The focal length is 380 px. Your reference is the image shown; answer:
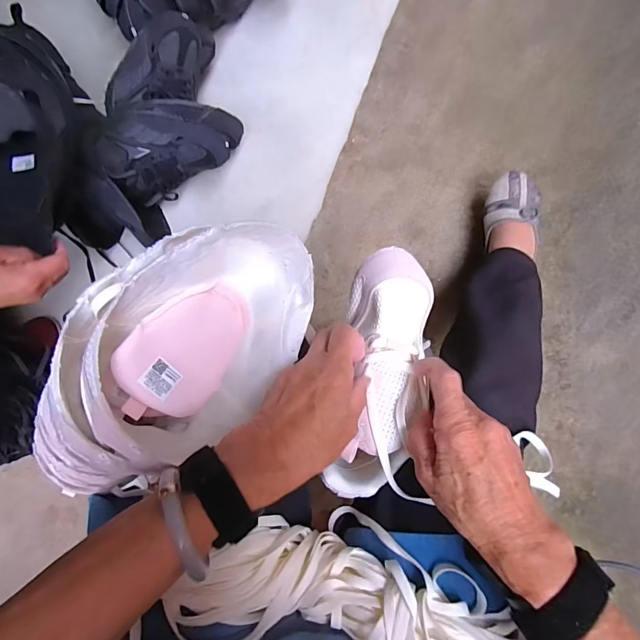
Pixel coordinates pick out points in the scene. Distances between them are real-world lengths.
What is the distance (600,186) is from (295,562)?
0.820 meters

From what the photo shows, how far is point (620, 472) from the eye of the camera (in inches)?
27.07

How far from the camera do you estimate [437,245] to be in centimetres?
71.8

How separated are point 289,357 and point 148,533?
0.160 metres

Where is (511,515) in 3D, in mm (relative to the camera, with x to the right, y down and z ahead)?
(124, 127, 256)

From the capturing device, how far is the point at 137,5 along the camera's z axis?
0.604 metres

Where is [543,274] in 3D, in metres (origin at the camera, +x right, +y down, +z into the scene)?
(0.404, -0.083, 0.727)

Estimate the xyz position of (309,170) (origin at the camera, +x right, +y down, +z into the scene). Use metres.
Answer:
(-0.023, -0.283, 0.729)

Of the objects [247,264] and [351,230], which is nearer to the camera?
[247,264]

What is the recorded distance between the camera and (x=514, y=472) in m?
0.269

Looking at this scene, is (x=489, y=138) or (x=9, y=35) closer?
(x=9, y=35)

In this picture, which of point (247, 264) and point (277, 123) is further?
point (277, 123)

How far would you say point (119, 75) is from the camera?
1.966 ft

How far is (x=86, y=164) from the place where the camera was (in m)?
0.564

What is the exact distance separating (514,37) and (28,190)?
0.906 metres

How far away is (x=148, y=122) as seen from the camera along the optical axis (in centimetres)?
57.5

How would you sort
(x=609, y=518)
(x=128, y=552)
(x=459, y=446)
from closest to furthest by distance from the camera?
(x=128, y=552) → (x=459, y=446) → (x=609, y=518)

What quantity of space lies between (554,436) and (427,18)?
823 mm

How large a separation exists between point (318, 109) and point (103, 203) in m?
0.433

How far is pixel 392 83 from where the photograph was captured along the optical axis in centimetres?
75.4

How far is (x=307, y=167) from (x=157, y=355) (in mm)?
551

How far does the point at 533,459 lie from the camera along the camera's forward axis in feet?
2.240

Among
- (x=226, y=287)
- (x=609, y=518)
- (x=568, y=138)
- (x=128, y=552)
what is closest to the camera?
(x=128, y=552)
